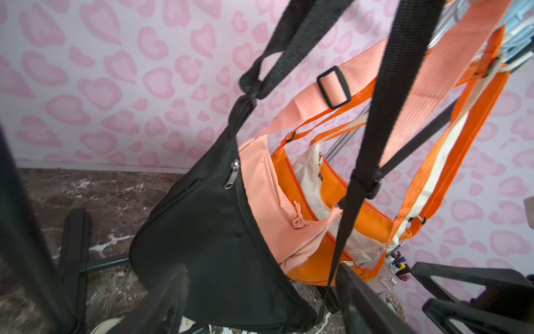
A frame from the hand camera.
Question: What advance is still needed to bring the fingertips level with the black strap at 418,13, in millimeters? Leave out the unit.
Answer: 75

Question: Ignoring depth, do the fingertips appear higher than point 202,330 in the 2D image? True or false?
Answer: True.

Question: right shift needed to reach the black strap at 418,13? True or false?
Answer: True.

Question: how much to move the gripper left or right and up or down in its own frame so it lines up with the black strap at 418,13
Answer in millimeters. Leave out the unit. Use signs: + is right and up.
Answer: [94, 114]

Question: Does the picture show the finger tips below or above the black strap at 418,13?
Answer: Below.

